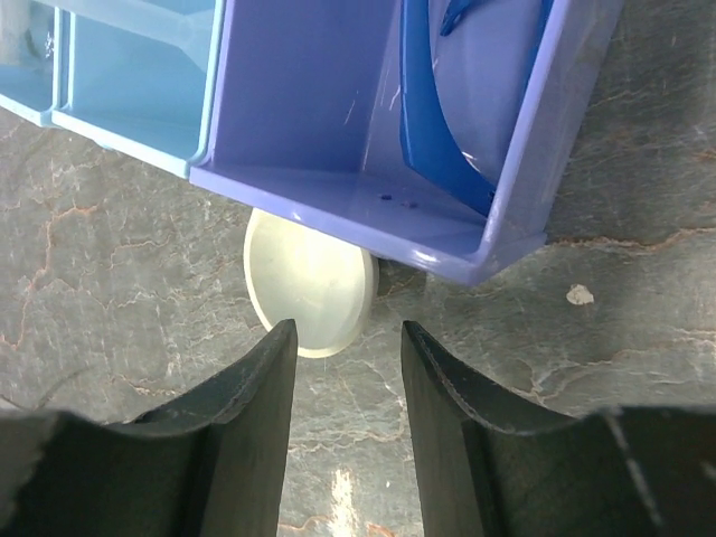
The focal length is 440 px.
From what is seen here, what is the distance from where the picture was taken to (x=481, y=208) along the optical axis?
118mm

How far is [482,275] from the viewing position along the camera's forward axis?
76 millimetres

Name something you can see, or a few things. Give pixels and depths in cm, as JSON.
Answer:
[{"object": "purple bin", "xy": [335, 145], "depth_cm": 14.9}, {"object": "white round dish", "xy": [309, 286], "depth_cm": 17.2}, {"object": "desk", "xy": [123, 280], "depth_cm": 27.6}]

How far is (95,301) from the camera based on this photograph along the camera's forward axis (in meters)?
0.30

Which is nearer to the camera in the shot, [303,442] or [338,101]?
[338,101]

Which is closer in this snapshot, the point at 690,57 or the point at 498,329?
the point at 690,57

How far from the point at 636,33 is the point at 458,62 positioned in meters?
0.05

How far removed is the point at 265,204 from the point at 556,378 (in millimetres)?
107

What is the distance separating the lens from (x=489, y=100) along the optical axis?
139mm

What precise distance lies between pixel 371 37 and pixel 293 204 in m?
0.09

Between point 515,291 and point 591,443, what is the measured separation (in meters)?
0.11

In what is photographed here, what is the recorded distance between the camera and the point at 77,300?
0.32 m

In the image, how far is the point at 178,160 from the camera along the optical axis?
0.11 meters

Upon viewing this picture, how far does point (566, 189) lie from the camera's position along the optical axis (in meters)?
0.13

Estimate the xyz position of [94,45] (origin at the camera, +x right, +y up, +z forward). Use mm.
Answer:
(-89, 76, 147)

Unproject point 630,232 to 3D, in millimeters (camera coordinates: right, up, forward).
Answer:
(78, 11, 123)

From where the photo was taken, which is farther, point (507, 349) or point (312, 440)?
point (312, 440)

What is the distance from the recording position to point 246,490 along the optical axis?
0.246 feet
